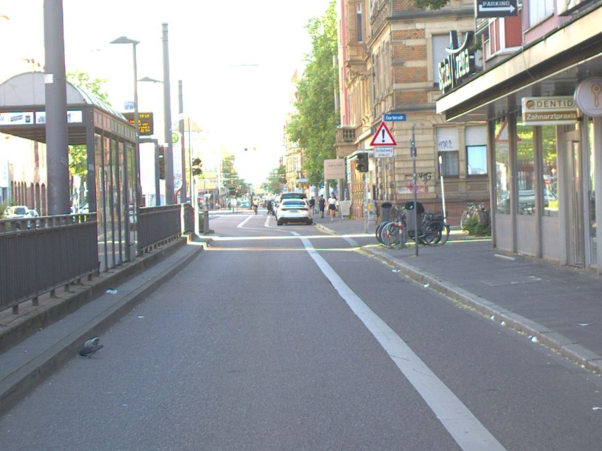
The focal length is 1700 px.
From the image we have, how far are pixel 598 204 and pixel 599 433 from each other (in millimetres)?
17322

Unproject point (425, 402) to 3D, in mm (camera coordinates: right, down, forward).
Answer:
(915, 1290, 12505)

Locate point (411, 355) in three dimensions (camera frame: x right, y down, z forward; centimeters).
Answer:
(104, 123, 1616)

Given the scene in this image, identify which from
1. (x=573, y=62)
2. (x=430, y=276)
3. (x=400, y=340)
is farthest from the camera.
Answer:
(x=430, y=276)

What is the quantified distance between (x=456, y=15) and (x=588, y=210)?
4034 cm

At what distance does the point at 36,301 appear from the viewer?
17.4 metres

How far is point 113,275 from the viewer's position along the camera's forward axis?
25339mm

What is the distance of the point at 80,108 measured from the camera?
25.1 meters

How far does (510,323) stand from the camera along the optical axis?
19932 mm

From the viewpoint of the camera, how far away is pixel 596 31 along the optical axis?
2148cm

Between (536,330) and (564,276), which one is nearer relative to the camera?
(536,330)

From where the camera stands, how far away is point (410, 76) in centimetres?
6847

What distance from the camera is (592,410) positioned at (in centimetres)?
1197

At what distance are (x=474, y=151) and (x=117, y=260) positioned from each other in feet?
141

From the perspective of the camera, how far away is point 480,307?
76.0ft

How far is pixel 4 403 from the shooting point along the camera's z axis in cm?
1153

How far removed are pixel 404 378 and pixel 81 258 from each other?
8076 mm

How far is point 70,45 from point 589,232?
9.81 m

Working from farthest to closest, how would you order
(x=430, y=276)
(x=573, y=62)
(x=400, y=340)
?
1. (x=430, y=276)
2. (x=573, y=62)
3. (x=400, y=340)

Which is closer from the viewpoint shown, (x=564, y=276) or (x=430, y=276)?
(x=564, y=276)

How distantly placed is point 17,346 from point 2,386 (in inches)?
110

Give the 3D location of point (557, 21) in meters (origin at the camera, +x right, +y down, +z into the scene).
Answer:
(4.16, -3.30, 27.71)

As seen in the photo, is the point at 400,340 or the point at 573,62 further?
the point at 573,62
